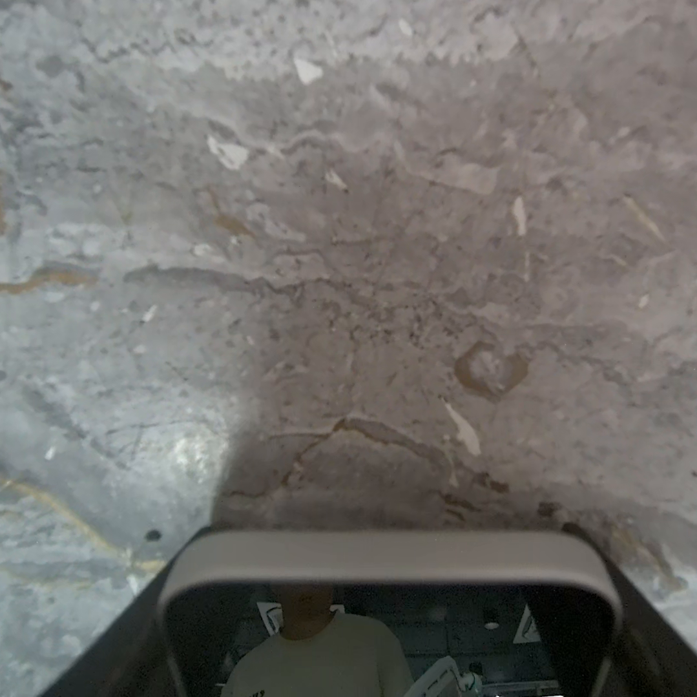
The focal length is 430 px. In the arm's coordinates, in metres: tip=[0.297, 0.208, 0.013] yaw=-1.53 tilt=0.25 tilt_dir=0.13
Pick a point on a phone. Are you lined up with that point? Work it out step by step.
Phone: at (210, 628)
Where the gripper would land: (380, 543)
Error right in the image ≈ -0.028 m
Error up in the image ≈ 0.005 m, ignoring height (the point only appears below the landing spot because of the viewpoint)
Image right, in the arm's axes = (cos(yaw), sin(yaw)) = (cos(-1.53), sin(-1.53)) = (0.041, -0.999)
Image up, in the arm's axes = (-sin(yaw), cos(yaw)) = (0.999, 0.041)
Move = error right × image right + error up × image up = -0.028 × (0.041, -0.999) + 0.005 × (0.999, 0.041) = (0.004, 0.028) m
Target = tip + move = (0.297, 0.208) + (0.004, 0.028) = (0.301, 0.236) m
Distance to move = √(0.004² + 0.028²) = 0.028 m
Lined up (within 0.02 m)? 0.028 ≥ 0.02, so no
